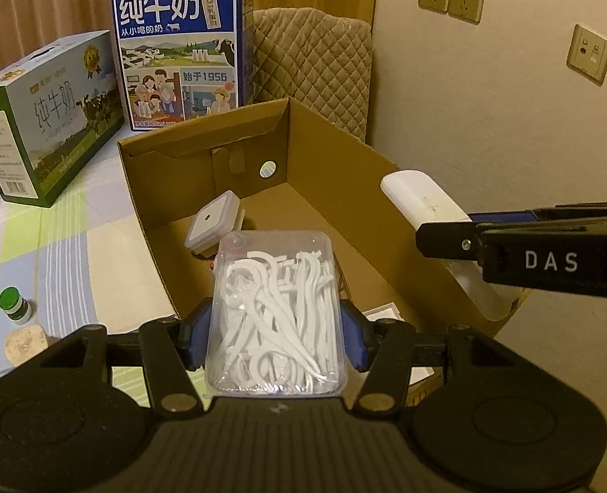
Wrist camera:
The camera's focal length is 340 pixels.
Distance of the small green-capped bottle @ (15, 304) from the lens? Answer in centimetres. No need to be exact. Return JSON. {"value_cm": 26}
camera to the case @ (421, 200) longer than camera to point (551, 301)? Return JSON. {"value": false}
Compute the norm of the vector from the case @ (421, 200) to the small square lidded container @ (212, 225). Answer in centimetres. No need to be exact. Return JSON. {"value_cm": 22}
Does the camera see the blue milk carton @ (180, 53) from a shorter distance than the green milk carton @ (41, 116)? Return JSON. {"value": false}
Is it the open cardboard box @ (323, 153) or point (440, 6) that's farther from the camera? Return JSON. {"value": "point (440, 6)"}
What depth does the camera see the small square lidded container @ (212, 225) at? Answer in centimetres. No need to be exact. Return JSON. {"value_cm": 34}
